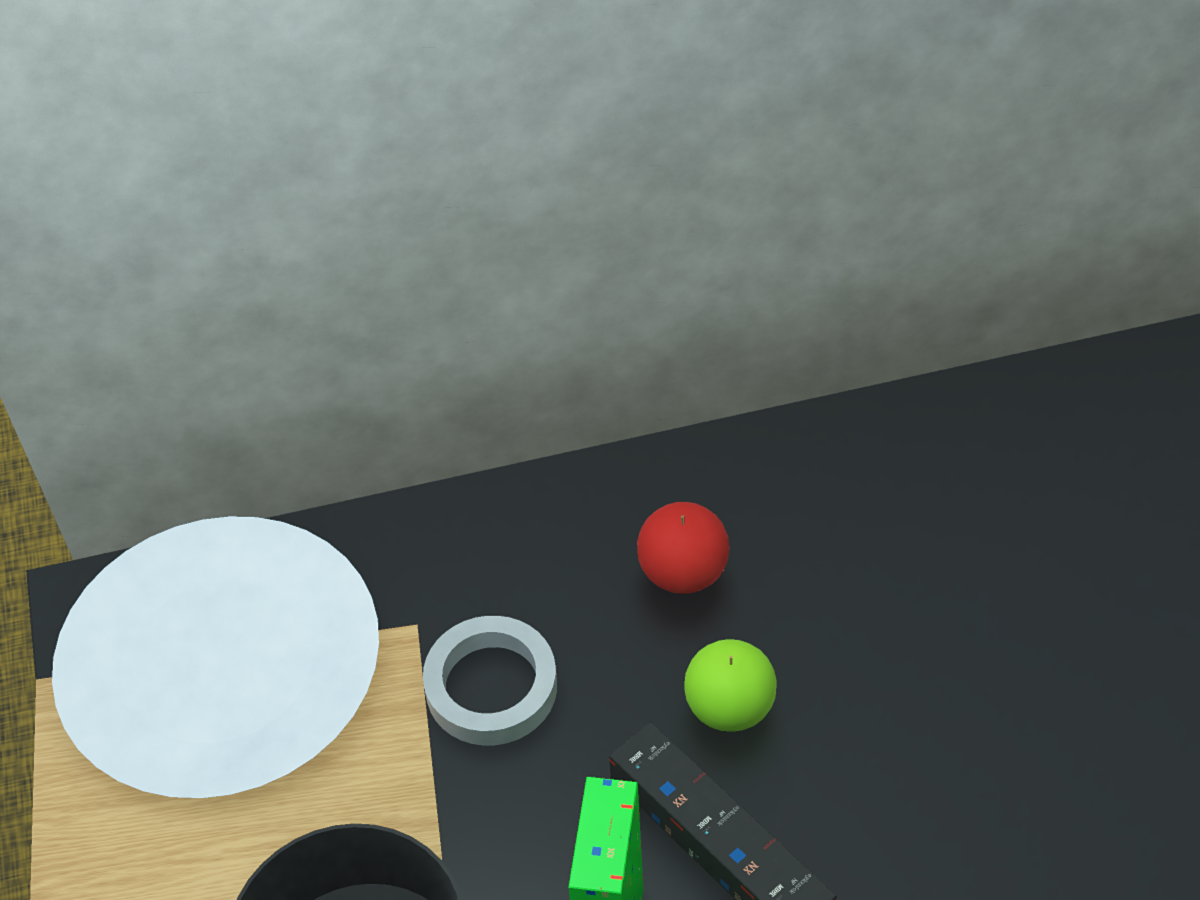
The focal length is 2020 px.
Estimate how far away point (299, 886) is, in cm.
151.2
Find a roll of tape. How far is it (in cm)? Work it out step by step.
Pixel: (504, 720)
Edges: (423, 680), (556, 680)
Apparent size = 556 - 423 = 133 px
Physical size ≈ 10.7 cm
Depth = focal length * physical size / apparent size = 2020 * 10.7 / 133 = 162.5 cm
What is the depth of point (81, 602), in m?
1.691
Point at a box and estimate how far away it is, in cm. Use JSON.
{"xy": [608, 843], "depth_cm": 136.9}
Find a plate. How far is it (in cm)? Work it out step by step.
Pixel: (215, 657)
Edges: (61, 718), (370, 595)
Apparent size = sqrt((370 - 61)^2 + (718 - 595)^2) = 333 px
Physical size ≈ 26.6 cm
Depth = focal length * physical size / apparent size = 2020 * 26.6 / 333 = 161.4 cm
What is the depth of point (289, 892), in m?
1.507
